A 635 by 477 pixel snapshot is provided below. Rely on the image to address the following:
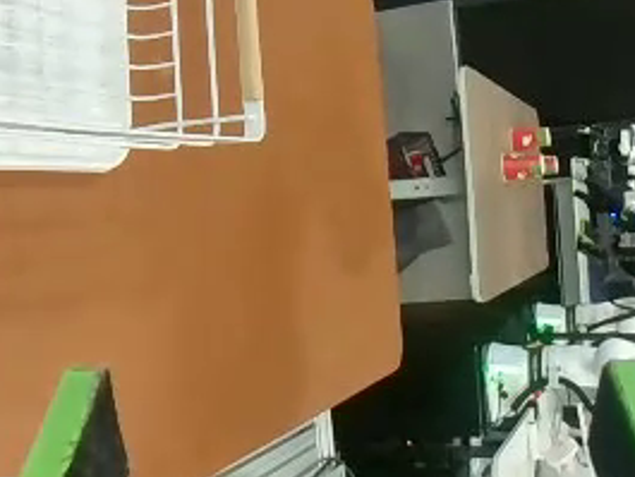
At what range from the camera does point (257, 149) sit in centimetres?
90.6

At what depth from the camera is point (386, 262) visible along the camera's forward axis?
1.260 meters

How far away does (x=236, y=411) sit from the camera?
0.829 m

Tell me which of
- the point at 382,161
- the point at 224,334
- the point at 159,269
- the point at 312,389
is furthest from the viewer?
the point at 382,161

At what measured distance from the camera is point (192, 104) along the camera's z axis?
0.788 meters

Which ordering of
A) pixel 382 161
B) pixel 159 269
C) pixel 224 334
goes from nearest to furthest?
1. pixel 159 269
2. pixel 224 334
3. pixel 382 161

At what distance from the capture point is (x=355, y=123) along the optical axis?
1.189 meters

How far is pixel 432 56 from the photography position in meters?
3.550

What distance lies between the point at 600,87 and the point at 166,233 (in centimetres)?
432.5

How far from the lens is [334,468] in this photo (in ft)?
4.102

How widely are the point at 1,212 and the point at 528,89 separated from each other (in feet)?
14.907

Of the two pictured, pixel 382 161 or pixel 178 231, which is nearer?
pixel 178 231

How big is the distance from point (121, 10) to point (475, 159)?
1567mm

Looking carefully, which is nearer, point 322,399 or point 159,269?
point 159,269

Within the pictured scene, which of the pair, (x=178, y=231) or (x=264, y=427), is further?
(x=264, y=427)

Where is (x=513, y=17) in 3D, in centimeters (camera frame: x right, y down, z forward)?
(113.1, -125.7, 479.4)

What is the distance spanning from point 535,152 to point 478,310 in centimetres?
76.9

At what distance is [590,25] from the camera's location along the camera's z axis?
15.169 feet

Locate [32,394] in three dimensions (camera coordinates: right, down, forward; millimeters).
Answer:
(-193, 109, 566)

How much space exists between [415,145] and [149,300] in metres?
2.075

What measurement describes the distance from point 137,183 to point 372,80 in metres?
0.632

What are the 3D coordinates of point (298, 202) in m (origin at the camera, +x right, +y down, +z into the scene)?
(-0.022, -0.041, 0.994)

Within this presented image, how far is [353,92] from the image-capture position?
118.5 cm
